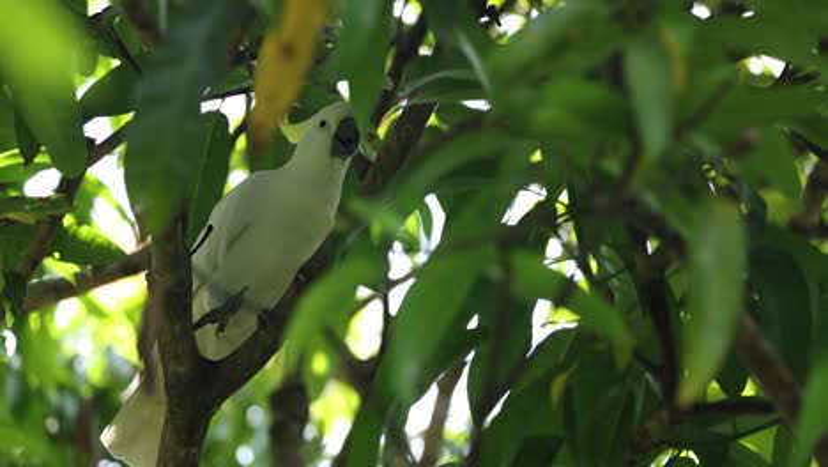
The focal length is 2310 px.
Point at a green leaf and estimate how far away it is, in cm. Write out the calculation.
Position in the image: (712, 294)
Edges: (690, 402), (724, 202)
Size in pixels = sqrt((724 - 690)^2 + (402 - 202)^2) = 203 px
Real size: about 18.0 cm
Depth = focal length * real size / size in pixels = 2310 * 18.0 / 203 = 204.8 cm
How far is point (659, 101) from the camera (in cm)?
201.2
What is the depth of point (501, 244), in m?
2.12
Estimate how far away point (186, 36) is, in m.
2.17
